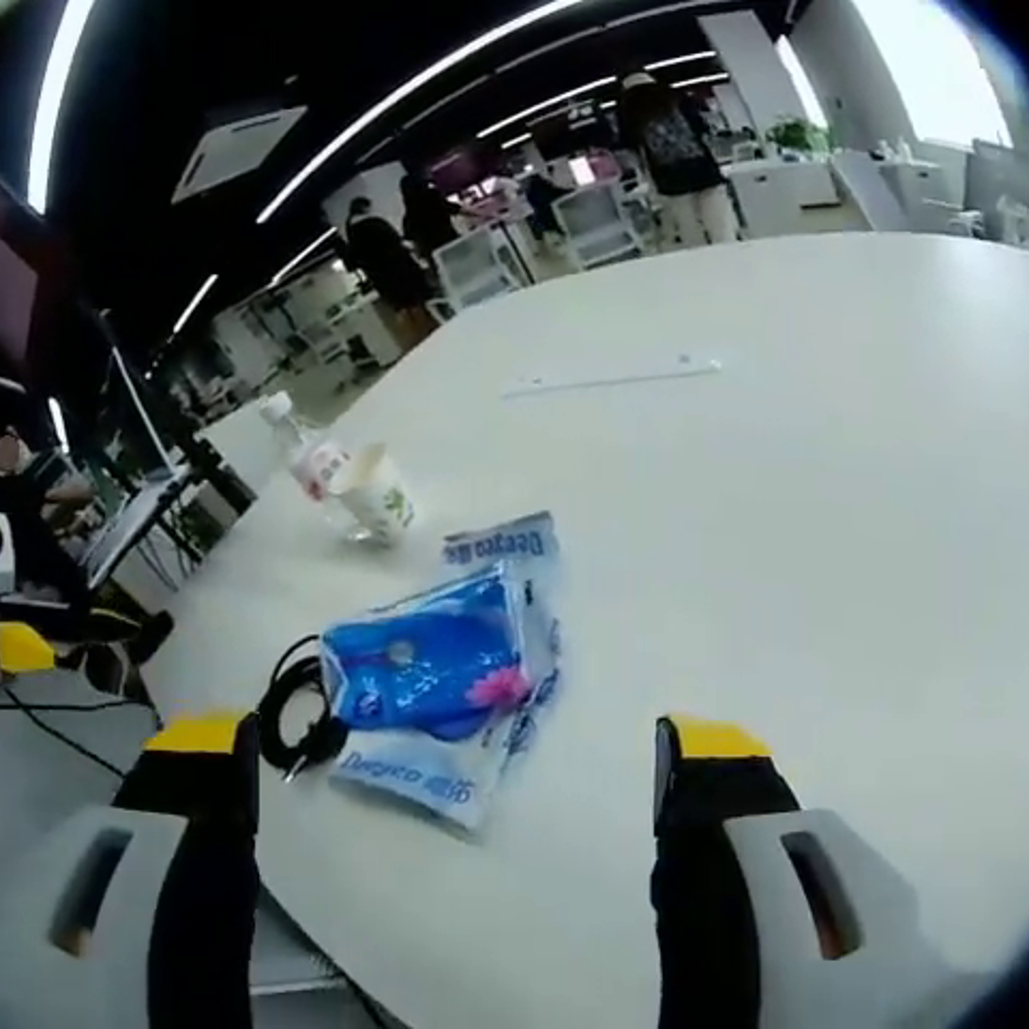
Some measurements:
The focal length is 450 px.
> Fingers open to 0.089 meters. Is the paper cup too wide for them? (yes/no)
no
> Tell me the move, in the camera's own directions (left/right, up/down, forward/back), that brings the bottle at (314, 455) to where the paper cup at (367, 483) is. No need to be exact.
right 0.06 meters, down 0.03 meters and back 0.03 meters
